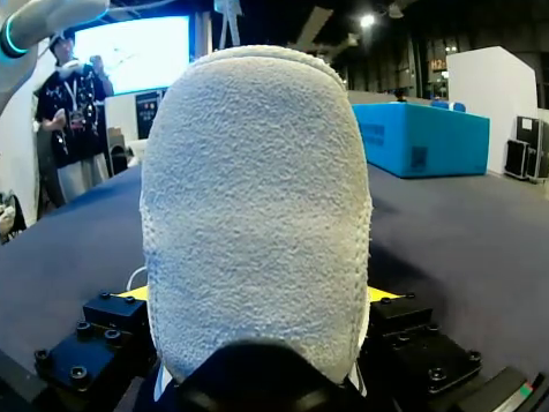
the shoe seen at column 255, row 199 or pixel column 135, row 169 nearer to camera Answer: shoe seen at column 255, row 199
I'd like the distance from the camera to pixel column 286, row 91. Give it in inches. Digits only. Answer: 2.3
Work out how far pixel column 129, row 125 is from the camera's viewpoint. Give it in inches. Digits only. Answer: 151.7
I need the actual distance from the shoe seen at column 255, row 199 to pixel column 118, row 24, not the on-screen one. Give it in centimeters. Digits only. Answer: 224.1
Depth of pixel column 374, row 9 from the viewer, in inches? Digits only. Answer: 168.6
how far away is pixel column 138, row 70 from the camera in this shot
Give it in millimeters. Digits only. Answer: 1462
